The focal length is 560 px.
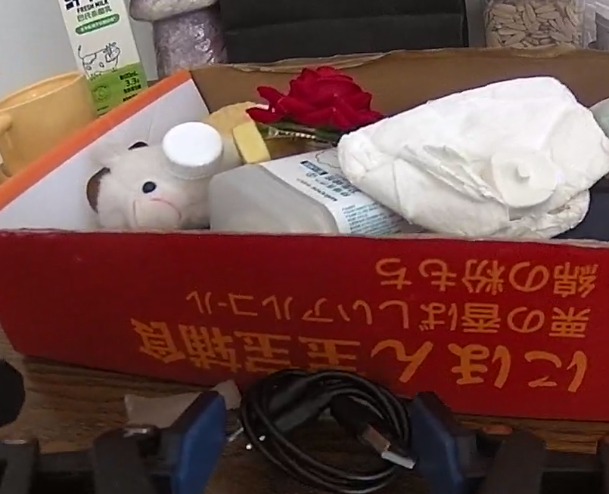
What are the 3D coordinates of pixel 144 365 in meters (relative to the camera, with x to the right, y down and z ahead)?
(-0.062, 0.045, 0.209)

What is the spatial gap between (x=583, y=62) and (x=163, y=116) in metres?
0.27

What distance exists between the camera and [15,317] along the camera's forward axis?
0.22 metres

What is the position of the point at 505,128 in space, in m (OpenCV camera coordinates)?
(0.082, -0.049, 0.217)

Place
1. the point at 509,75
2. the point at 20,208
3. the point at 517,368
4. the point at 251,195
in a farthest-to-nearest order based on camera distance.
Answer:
the point at 509,75 → the point at 20,208 → the point at 251,195 → the point at 517,368

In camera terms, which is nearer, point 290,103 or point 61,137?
point 290,103

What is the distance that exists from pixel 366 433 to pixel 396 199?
0.292ft

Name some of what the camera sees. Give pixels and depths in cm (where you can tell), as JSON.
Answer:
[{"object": "red cardboard box", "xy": [392, 316], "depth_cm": 15.8}, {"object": "coiled black USB cable", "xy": [312, 396]}, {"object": "crumpled white cloth", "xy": [469, 170], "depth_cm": 19.8}, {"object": "plush toy", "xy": [135, 192], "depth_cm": 25.5}, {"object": "red flower", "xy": [319, 101], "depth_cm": 24.8}, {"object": "white bottle", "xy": [289, 192], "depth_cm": 21.3}]

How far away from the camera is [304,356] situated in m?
0.18

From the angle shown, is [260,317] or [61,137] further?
[61,137]

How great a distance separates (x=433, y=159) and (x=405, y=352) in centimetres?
7.7

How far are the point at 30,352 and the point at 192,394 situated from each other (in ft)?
0.31

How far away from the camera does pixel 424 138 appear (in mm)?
215

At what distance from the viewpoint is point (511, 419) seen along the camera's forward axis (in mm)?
170

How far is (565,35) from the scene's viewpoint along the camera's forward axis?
47.2 cm

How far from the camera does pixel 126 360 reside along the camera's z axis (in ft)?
0.70

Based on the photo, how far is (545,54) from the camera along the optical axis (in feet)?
1.01

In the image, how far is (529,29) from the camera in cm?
48.0
